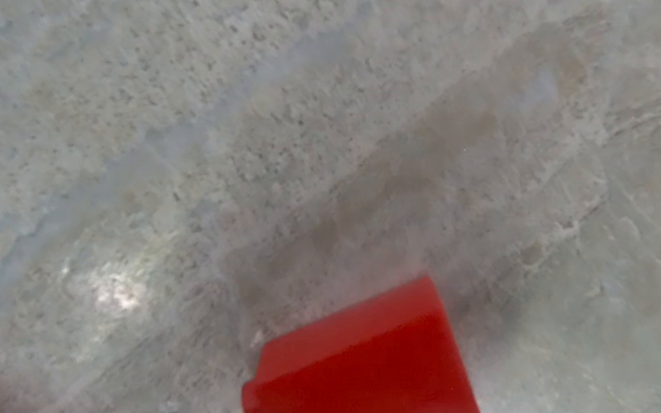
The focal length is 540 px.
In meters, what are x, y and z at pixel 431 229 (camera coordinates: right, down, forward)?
(0.022, 0.004, 0.114)

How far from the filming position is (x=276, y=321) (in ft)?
0.394

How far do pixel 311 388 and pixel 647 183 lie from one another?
80 millimetres

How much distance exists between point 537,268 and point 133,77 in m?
0.091

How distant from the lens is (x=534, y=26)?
0.103 meters

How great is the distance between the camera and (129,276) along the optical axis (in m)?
0.118

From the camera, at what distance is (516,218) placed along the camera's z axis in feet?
0.371

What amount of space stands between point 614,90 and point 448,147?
0.122 feet

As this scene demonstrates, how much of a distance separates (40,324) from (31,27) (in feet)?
0.182

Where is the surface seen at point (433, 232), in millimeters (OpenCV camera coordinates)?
(22, 5, 115)

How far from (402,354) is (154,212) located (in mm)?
56

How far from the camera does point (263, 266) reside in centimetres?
11.7

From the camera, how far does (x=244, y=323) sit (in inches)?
4.73

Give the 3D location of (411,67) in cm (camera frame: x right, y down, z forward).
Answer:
(1.7, -2.7, 10.6)

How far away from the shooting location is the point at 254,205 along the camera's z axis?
114 millimetres

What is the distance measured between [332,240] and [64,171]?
54 mm

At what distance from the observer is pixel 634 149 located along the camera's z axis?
0.357 feet

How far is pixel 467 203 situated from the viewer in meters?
0.113
